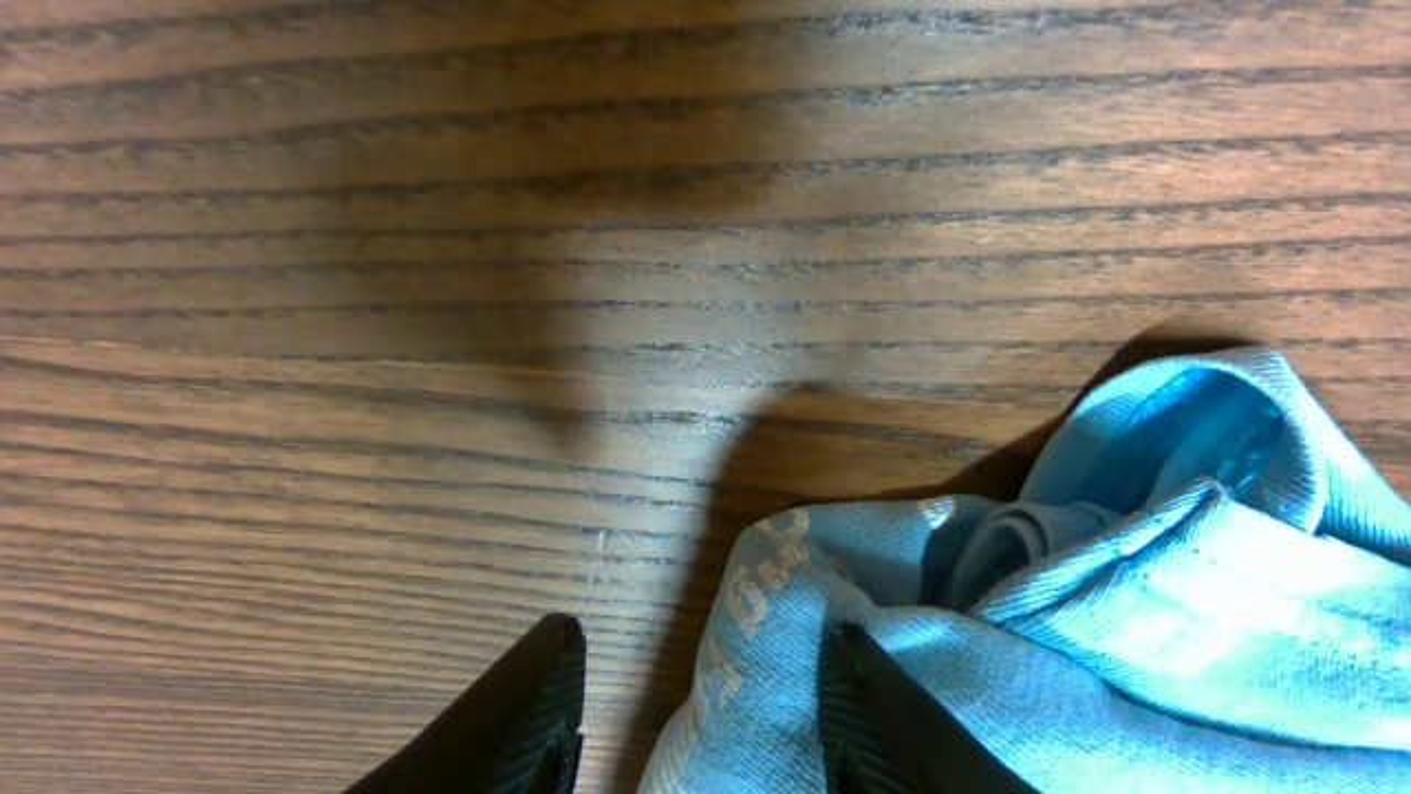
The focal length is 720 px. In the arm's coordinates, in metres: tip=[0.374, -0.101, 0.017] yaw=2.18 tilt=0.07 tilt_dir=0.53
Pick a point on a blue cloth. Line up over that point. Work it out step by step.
Blue cloth: at (1158, 640)
Spot straight below the gripper: (703, 526)
Error right in the image ≈ 0.064 m
Error up in the image ≈ -0.001 m
Image right, in the arm's axes = (cos(yaw), sin(yaw)) = (cos(2.18), sin(2.18)) = (-0.572, 0.820)
Image up, in the arm's axes = (-sin(yaw), cos(yaw)) = (-0.820, -0.572)
Move = error right × image right + error up × image up = 0.064 × (-0.572, 0.820) + (-0.001) × (-0.820, -0.572) = (-0.036, 0.053) m
Target = tip + move = (0.374, -0.101) + (-0.036, 0.053) = (0.338, -0.048) m
Distance to move = √((-0.036)² + 0.053²) = 0.064 m
Lined up before moving (within 0.02 m)? 0.064 ≥ 0.02, so no
